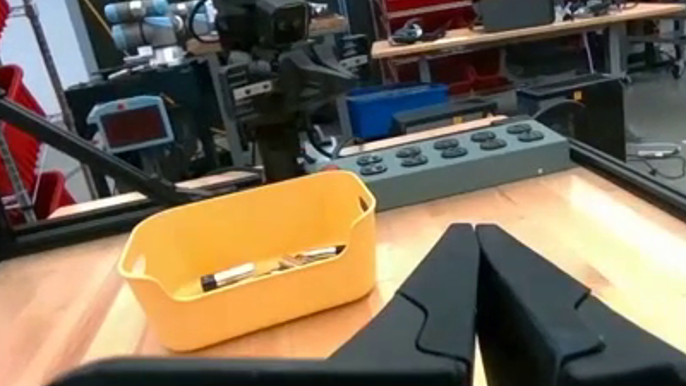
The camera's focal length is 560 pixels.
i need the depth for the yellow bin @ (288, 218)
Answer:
Estimated at 22 inches.
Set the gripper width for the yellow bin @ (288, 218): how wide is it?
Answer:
Looks like 7 inches.
